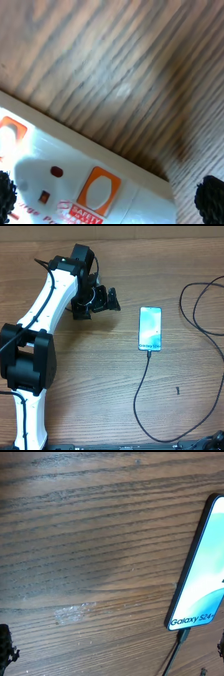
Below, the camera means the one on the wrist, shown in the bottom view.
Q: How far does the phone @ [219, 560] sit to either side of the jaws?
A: Right: 11.6 centimeters.
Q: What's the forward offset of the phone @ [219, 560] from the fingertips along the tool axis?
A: About 12.4 centimeters.
